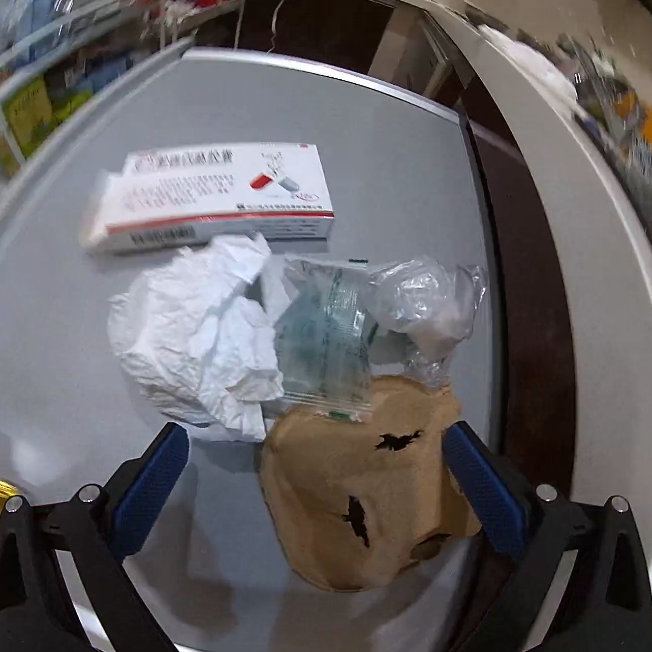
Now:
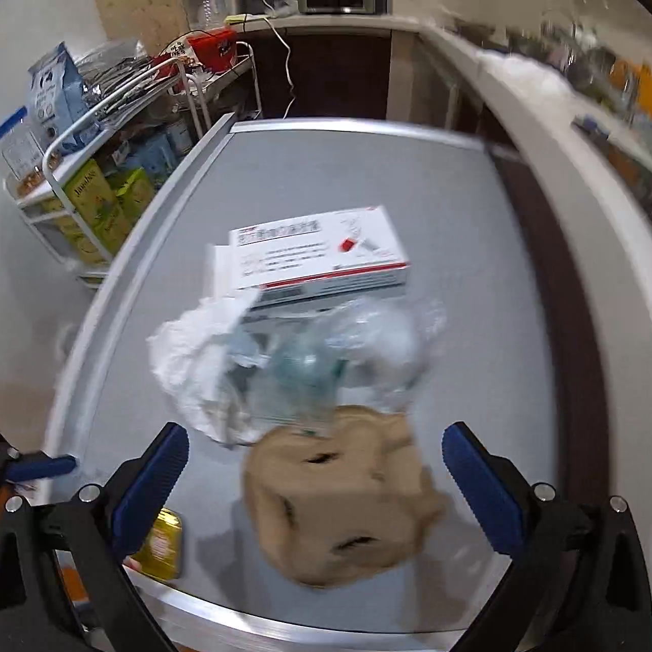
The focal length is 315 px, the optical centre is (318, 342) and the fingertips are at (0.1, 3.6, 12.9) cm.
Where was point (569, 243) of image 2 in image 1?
[551, 238]
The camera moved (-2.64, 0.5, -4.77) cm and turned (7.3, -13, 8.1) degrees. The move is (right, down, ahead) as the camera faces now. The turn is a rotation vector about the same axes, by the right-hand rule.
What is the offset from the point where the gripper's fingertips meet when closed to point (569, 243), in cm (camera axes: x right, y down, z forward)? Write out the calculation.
In image 1: (551, 238)
Lens distortion: too large to triangulate
Depth by eye ≈ 15.2 cm
Right of the camera ≈ 16.9 cm
Down from the camera ≈ -6.7 cm
Offset = (right, down, depth) - fingertips = (16.9, -6.7, 15.2) - (0.1, 3.6, 12.9) = (16.8, -10.3, 2.3) cm
Between the fingers? no
